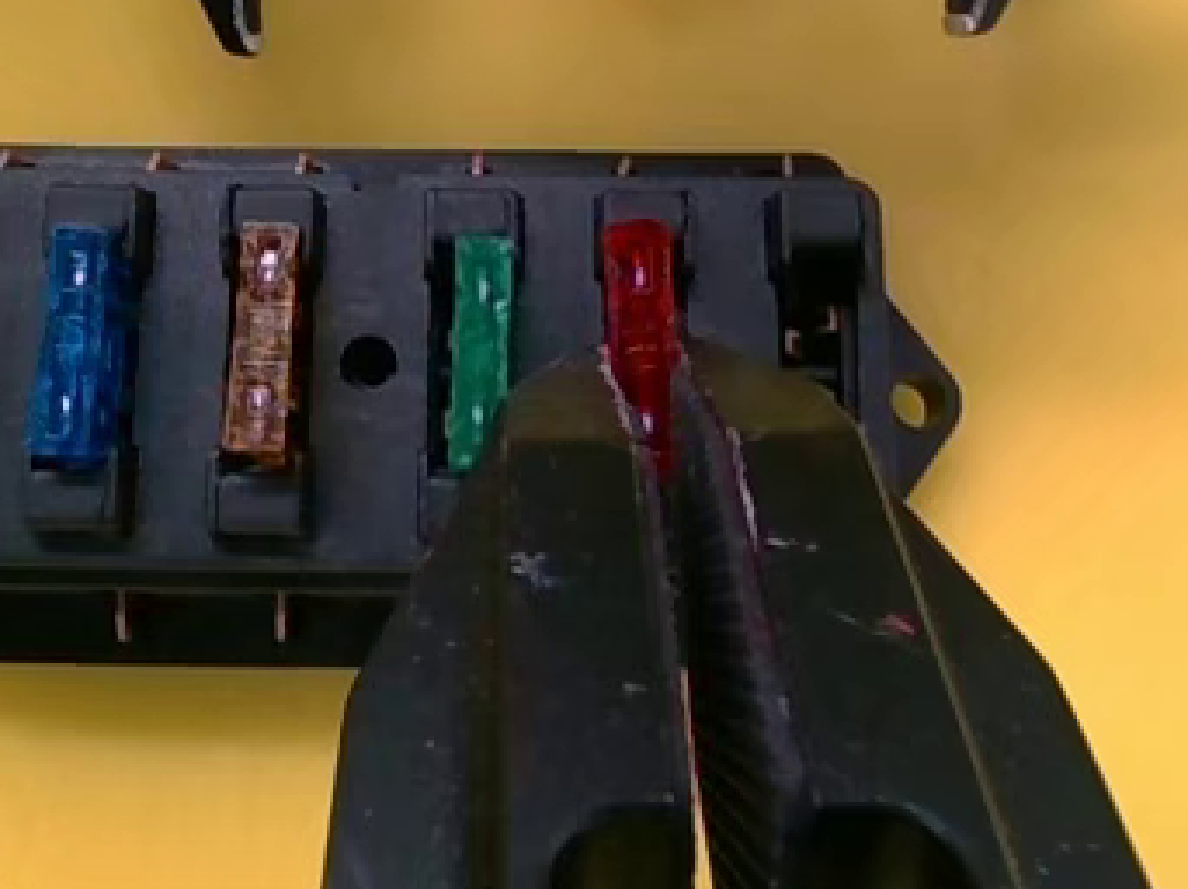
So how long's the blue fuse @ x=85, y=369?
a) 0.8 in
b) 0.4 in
a
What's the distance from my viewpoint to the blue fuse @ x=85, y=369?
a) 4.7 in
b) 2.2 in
a
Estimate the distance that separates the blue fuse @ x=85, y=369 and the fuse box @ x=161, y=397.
0.3 in.
